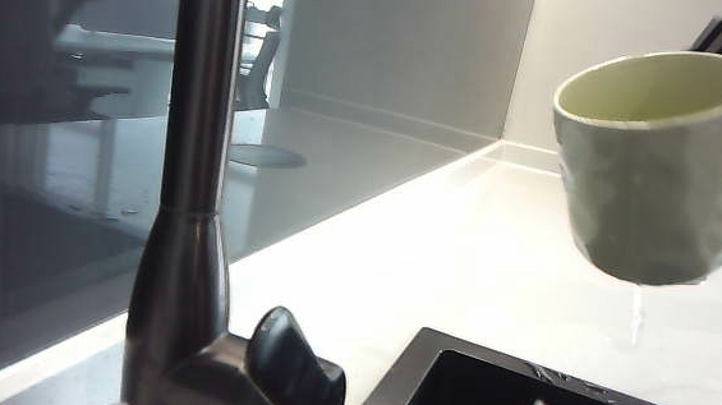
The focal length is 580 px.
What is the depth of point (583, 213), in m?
0.305
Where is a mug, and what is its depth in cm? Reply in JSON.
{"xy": [661, 168], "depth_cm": 26.4}
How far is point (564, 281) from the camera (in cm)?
65.5
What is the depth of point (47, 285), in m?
0.283
